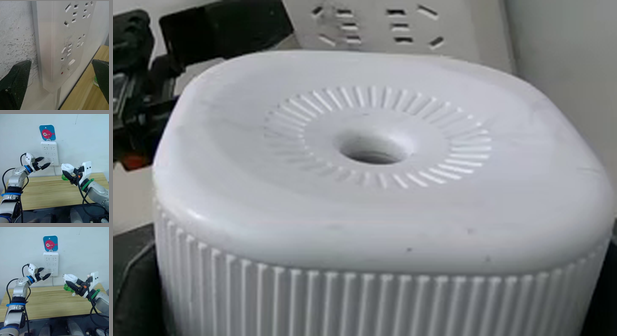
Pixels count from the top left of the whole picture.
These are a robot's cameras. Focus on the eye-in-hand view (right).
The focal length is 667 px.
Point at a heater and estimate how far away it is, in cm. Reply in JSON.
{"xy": [382, 235], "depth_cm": 6.6}
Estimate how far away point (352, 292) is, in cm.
6.7
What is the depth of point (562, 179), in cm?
7.8
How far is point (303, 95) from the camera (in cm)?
9.9
